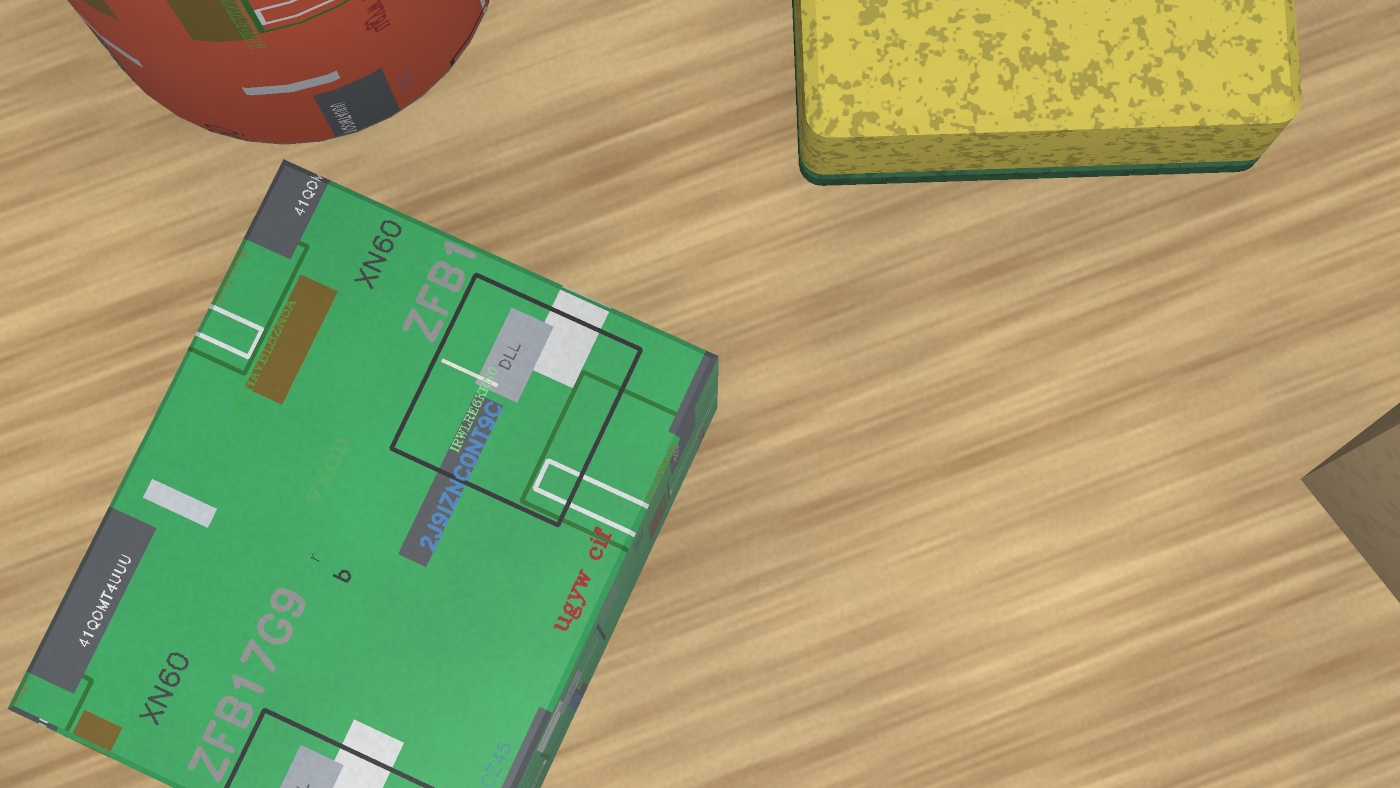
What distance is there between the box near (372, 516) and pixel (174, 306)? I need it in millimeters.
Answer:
71 mm
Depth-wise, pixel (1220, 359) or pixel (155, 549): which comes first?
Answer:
pixel (155, 549)
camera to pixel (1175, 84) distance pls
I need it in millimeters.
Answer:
360 mm
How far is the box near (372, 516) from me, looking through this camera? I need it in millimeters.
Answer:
335 mm
